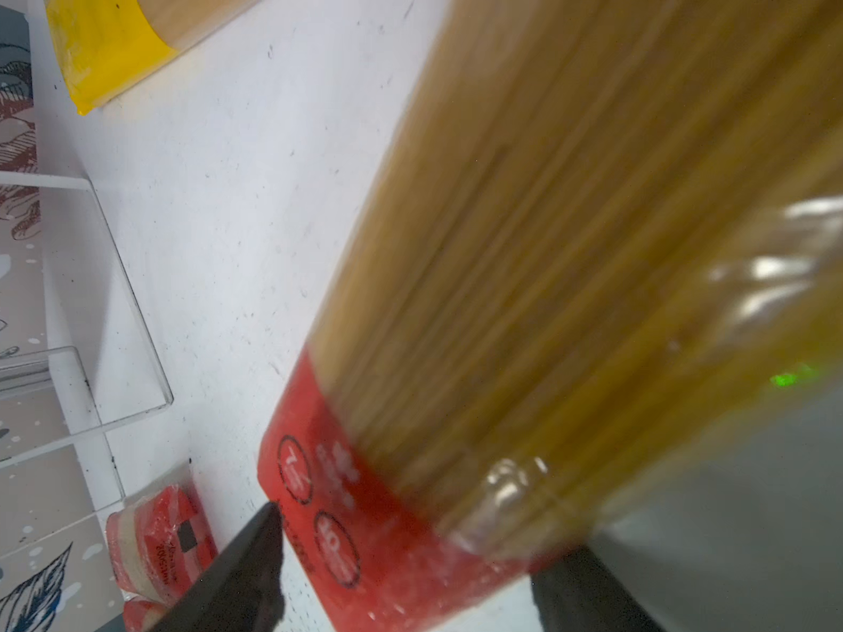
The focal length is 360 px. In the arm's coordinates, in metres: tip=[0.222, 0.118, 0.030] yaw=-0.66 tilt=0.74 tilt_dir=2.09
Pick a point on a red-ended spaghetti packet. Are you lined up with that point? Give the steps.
Red-ended spaghetti packet: at (394, 578)
Where the gripper would land if lowered vertically: (403, 519)
Gap right in the image ≈ 0.001 m
Gap up in the image ≈ -0.012 m
Image right, in the arm's axes = (cos(yaw), sin(yaw)) = (cos(-0.66), sin(-0.66)) = (0.790, -0.613)
Image up, in the arm's axes = (-sin(yaw), cos(yaw)) = (0.613, 0.790)
Move = gap right × image right + gap up × image up = 0.001 × (0.790, -0.613) + (-0.012) × (0.613, 0.790) = (-0.007, -0.010) m
Goal = tip + move = (0.222, 0.118) + (-0.007, -0.010) = (0.215, 0.108) m
Distance to move = √((-0.007)² + (-0.010)²) = 0.012 m
Lined up (within 0.02 m)? 0.012 < 0.02, so yes
